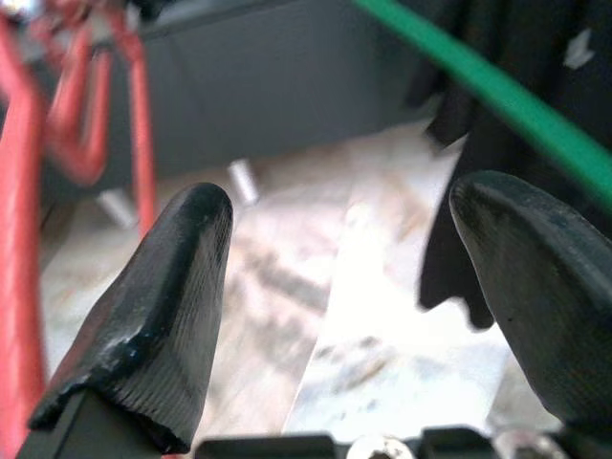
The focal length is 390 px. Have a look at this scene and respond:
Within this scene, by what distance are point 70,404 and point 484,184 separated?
85mm

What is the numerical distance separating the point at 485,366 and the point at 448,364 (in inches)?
2.64

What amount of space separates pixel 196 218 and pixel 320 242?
3.242 feet

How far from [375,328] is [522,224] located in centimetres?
82.2

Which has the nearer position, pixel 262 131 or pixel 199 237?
pixel 199 237

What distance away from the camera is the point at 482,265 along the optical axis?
0.089 m

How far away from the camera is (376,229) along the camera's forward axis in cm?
103.7

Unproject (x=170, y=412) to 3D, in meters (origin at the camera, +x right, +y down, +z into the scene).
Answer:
(-0.022, 0.030, 0.062)

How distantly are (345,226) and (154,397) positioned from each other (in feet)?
3.360

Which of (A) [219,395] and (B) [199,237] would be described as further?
(A) [219,395]

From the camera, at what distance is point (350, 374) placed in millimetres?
799

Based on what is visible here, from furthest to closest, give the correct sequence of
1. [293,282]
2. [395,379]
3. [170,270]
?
[293,282] → [395,379] → [170,270]

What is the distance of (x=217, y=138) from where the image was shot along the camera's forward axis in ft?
2.875

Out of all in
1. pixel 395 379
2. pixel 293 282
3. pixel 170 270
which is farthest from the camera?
pixel 293 282

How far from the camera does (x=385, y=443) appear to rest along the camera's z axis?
0.064 metres

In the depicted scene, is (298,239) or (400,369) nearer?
(400,369)

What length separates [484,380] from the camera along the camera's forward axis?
2.415ft

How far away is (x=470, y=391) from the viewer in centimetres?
72.7

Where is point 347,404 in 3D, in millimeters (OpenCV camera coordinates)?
(79, 352, 761)

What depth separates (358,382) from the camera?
0.785 meters

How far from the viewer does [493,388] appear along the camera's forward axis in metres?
0.723

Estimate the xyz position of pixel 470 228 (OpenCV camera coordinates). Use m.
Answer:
(0.039, 0.001, 0.091)

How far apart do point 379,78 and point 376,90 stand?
24 mm
